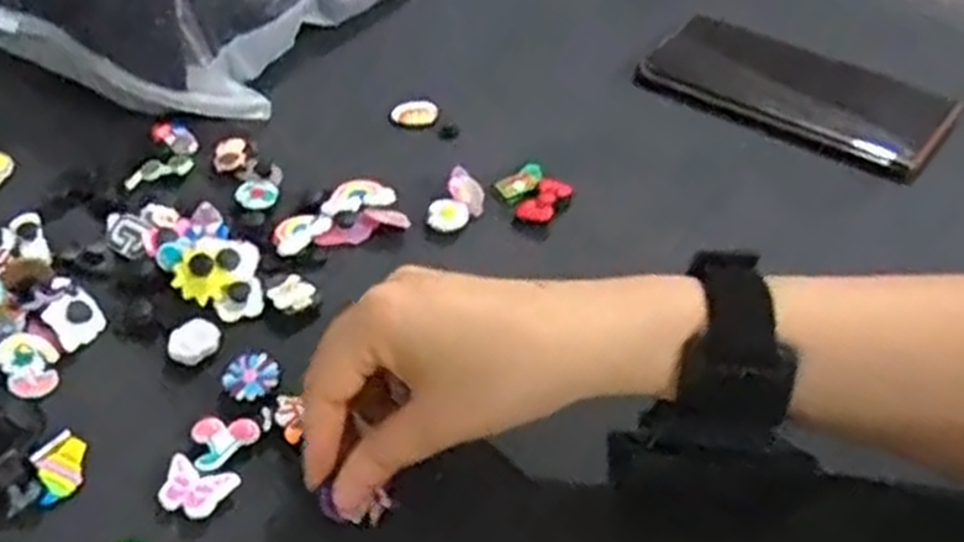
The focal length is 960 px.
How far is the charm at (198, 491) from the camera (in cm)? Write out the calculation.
Edges: (169, 461), (239, 486)
Real size ≈ 3.0 cm
Size in pixels = sqrt((239 - 169)^2 + (486 - 461)^2) = 74 px
Depth = focal length * real size / size in pixels = 960 * 3.0 / 74 = 38.9 cm
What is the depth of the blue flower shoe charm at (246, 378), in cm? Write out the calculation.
Edges: (219, 379), (281, 379)
Real size ≈ 2.7 cm
Size in pixels = 281 - 219 = 62 px
Depth = focal length * real size / size in pixels = 960 * 2.7 / 62 = 41.8 cm
